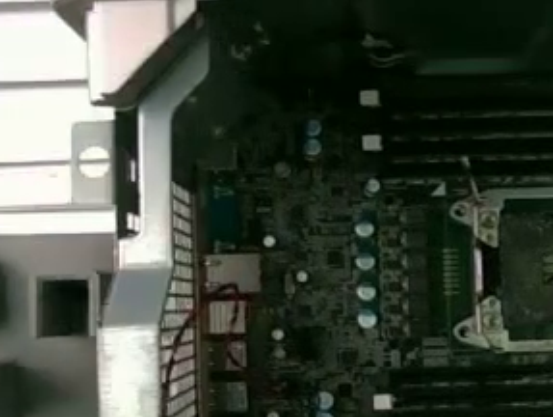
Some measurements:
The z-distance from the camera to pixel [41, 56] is 40.1 centimetres.
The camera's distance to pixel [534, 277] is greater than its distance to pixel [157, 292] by 12.7 centimetres.
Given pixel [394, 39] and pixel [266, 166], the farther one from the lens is pixel [266, 166].
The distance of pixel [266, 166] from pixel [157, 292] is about 15.7 centimetres.
